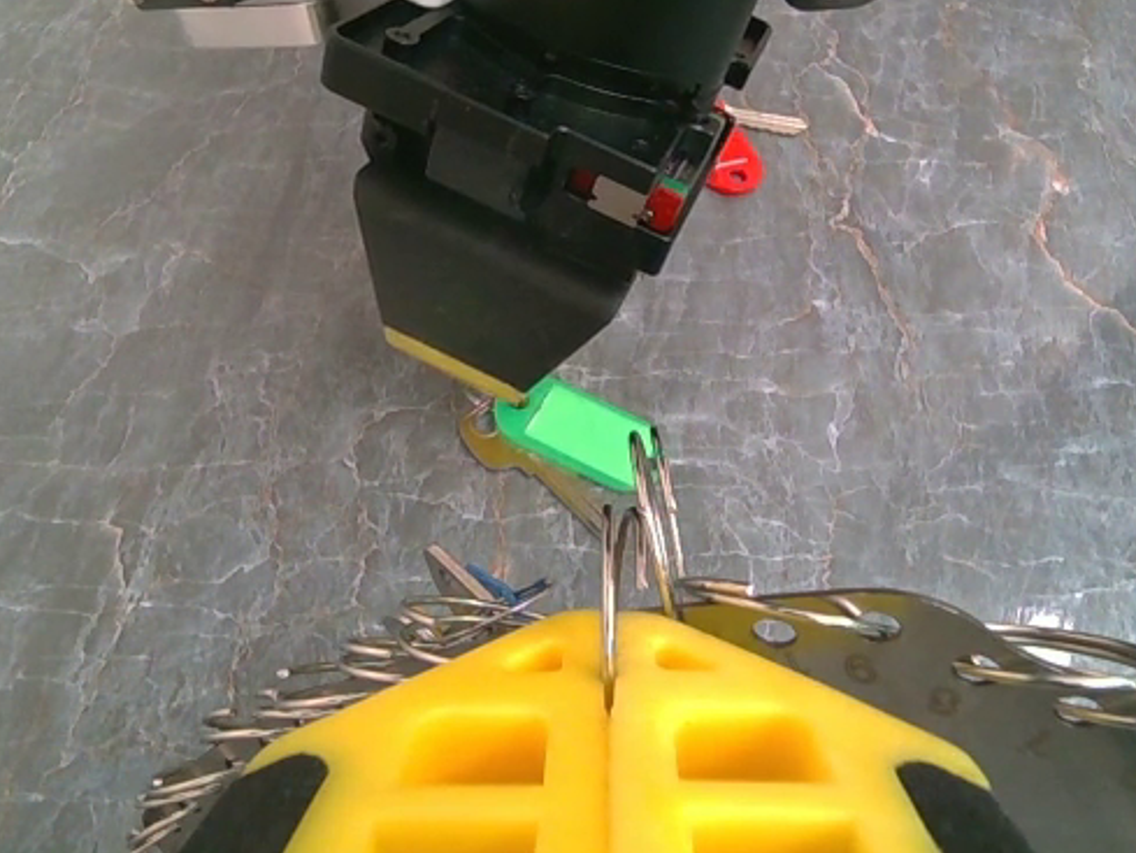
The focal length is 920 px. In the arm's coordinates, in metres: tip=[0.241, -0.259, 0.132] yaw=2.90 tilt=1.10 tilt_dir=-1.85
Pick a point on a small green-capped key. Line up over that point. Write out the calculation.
Small green-capped key: pixel (565, 424)
Going straight down, the gripper lands at: (570, 834)
Error right in the picture ≈ -0.004 m
Error up in the picture ≈ 0.088 m
Picture right, in the arm's axes = (cos(yaw), sin(yaw)) = (cos(2.90), sin(2.90)) = (-0.971, 0.239)
Picture up, in the arm's axes = (-sin(yaw), cos(yaw)) = (-0.239, -0.971)
Move = error right * picture right + error up * picture up = -0.004 * (-0.971, 0.239) + 0.088 * (-0.239, -0.971) = (-0.017, -0.086) m
Goal = tip + move = (0.241, -0.259) + (-0.017, -0.086) = (0.224, -0.345) m
Distance to move = sqrt((-0.017)^2 + (-0.086)^2) = 0.088 m
Lined up to begin with (within 0.02 m)? 0.088 >= 0.02, so no
